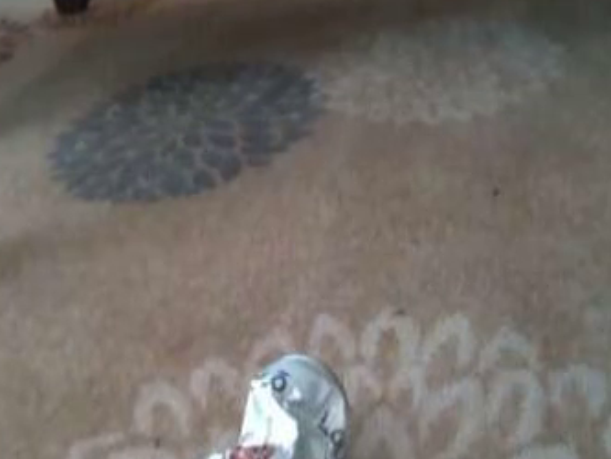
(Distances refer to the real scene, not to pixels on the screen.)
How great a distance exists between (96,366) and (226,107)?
0.409m

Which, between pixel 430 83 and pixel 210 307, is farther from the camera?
pixel 430 83

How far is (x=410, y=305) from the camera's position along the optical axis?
0.459 metres

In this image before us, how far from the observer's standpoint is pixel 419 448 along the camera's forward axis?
0.358 metres

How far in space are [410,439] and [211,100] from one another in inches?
21.88

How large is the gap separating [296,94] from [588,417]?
1.726ft

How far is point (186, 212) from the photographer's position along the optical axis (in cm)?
60.6

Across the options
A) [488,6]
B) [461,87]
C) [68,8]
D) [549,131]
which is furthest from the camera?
[68,8]

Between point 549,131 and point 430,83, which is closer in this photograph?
point 549,131

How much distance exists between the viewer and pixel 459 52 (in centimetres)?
83.9

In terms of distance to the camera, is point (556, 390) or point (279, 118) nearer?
point (556, 390)

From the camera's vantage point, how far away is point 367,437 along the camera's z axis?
1.209 feet

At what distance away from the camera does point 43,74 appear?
102.9cm

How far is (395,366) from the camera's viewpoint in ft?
1.351

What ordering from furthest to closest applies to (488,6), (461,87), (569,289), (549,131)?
(488,6) > (461,87) > (549,131) > (569,289)

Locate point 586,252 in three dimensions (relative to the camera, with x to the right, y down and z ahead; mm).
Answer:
(220, 14, 480)

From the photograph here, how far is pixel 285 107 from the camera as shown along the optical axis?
774 millimetres

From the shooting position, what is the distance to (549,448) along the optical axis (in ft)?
1.141

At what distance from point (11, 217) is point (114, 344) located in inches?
10.48

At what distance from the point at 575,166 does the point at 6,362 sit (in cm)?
52.2

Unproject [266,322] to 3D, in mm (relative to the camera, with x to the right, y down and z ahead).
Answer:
(-30, 54, 464)

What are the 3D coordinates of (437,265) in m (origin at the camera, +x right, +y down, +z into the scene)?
(0.107, 0.022, 0.492)

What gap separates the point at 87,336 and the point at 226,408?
0.147 metres
